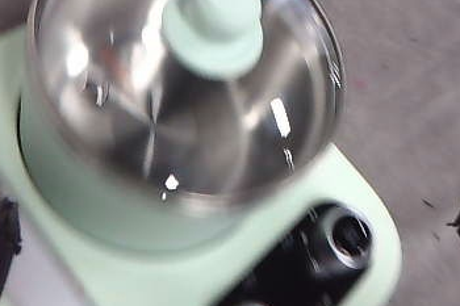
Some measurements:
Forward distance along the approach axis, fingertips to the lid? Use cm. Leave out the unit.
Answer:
14.7
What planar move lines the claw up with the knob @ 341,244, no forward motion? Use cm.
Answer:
right 5.7, then down 14.6
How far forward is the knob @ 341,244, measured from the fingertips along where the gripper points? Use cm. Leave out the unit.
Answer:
18.6
